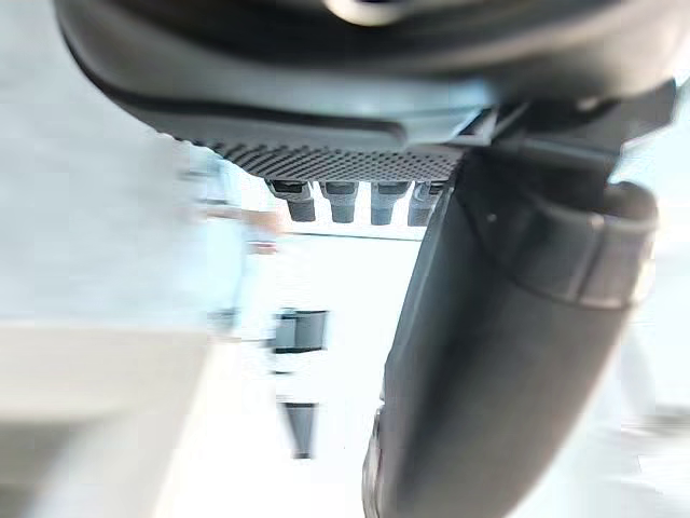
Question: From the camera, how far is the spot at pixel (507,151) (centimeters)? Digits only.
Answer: 4.6

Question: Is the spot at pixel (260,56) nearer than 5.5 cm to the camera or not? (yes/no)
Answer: Yes

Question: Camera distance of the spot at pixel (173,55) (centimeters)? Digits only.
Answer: 4.2

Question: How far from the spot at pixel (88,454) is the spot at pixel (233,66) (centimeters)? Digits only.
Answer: 22.0

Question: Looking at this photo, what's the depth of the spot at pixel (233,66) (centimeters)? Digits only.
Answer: 4.2

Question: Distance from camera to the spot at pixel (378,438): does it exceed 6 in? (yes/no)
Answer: No

